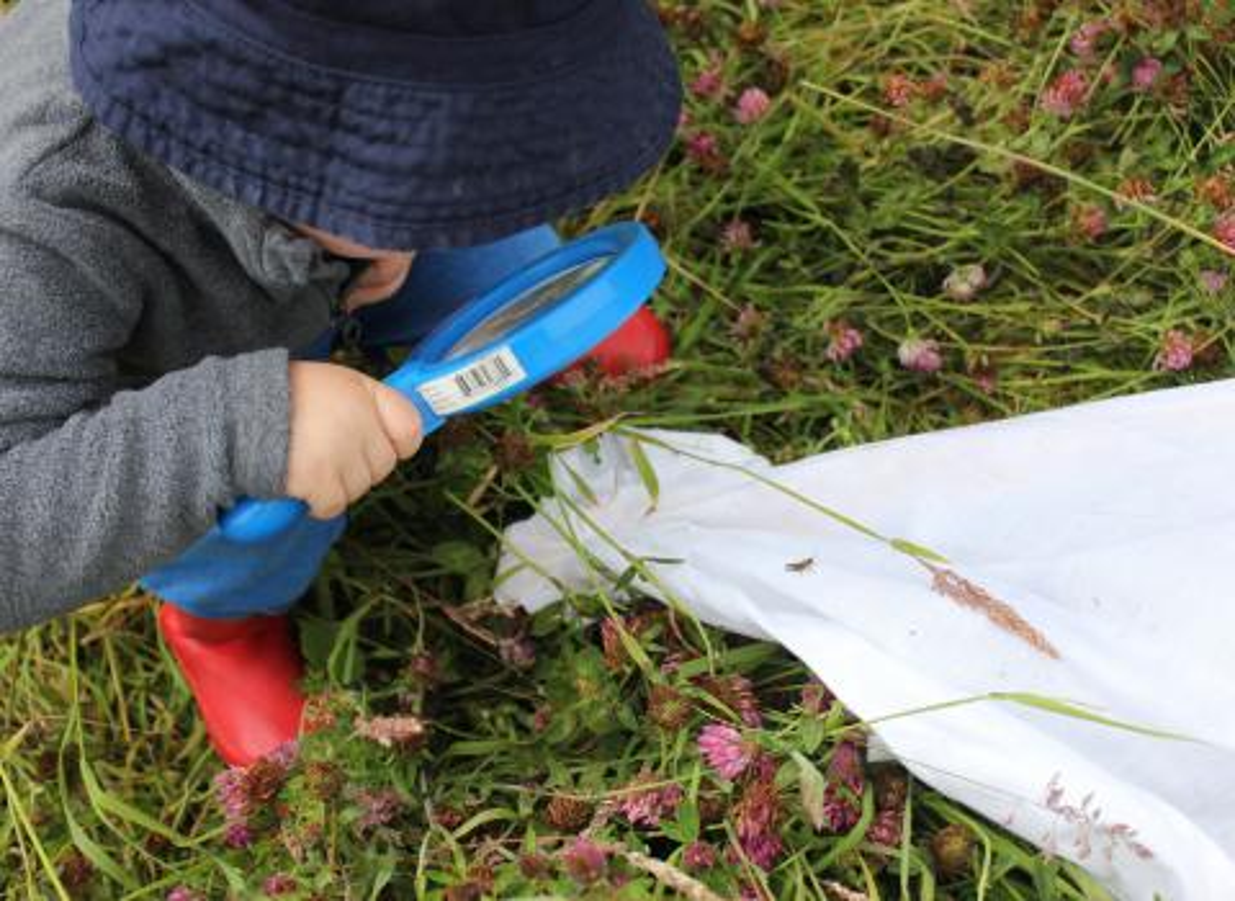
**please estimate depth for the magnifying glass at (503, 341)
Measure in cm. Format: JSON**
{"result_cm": 88.7}

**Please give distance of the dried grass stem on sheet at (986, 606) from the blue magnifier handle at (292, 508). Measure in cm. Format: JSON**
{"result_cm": 28.5}

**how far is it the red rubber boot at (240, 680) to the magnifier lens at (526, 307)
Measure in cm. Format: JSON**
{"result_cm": 23.3}

